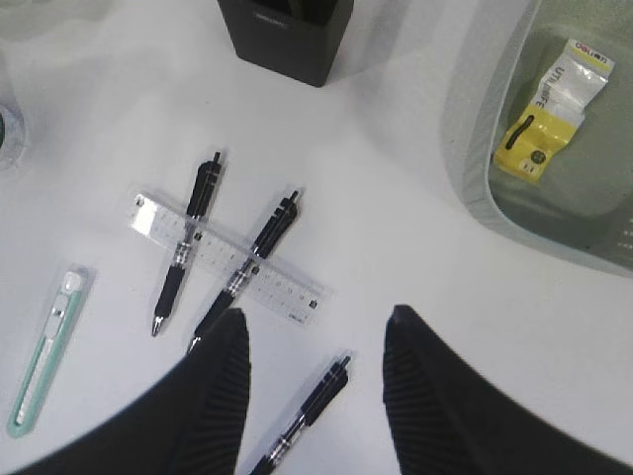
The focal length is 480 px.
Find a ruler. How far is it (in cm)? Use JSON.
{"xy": [291, 294], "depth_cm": 35.9}
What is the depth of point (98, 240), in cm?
37.4
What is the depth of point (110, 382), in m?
0.365
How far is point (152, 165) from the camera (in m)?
0.378
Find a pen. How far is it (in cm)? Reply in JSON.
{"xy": [210, 168], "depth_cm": 36.9}
